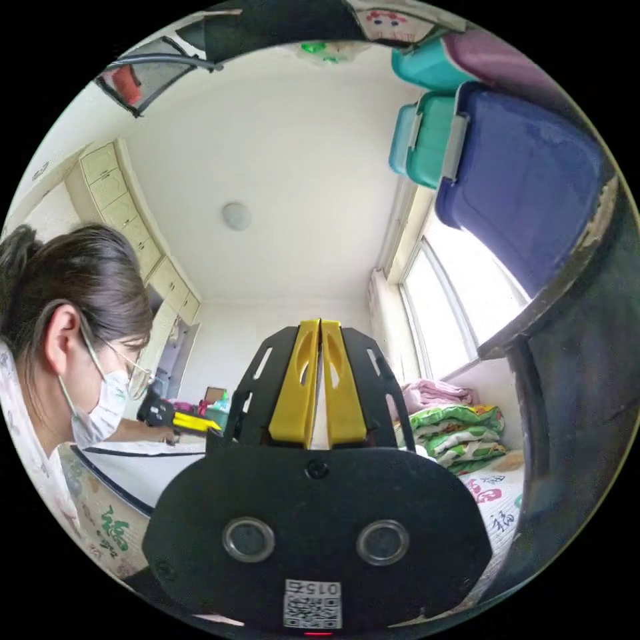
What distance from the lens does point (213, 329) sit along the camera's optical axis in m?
5.407

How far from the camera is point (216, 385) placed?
4558mm

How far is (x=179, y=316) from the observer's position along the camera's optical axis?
16.306ft

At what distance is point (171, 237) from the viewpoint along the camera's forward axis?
3774 millimetres

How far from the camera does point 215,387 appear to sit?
176.78 inches

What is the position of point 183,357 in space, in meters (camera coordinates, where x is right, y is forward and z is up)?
(-4.165, 4.920, -0.962)

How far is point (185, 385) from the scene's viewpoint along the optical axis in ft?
14.743

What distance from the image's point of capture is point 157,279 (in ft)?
13.036

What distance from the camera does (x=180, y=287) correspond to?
4.891 metres

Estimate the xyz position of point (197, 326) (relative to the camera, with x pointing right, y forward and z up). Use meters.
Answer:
(-3.968, 5.467, 0.005)

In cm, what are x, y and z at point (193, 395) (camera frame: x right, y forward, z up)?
(-345.4, 435.8, -189.3)

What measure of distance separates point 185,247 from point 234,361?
135.12 inches

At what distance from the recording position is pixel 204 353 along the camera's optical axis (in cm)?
501.5
